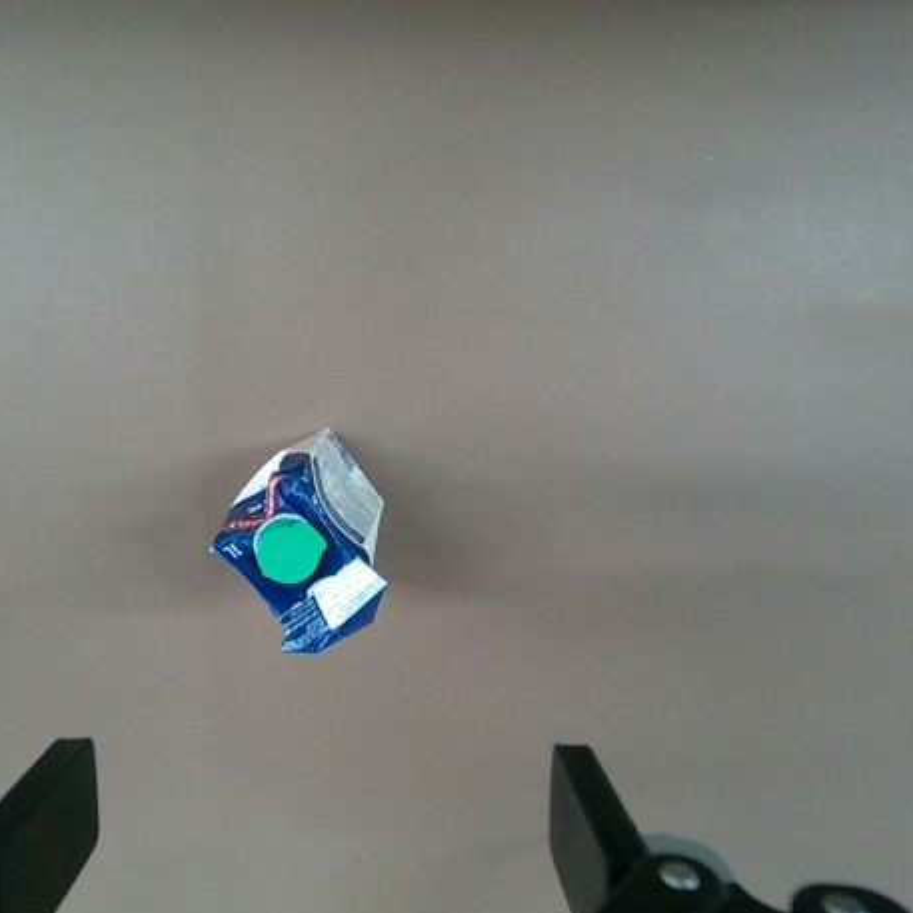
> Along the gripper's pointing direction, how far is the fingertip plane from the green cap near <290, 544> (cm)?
21.6 centimetres
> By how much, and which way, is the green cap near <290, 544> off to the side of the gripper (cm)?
left 3.2 centimetres
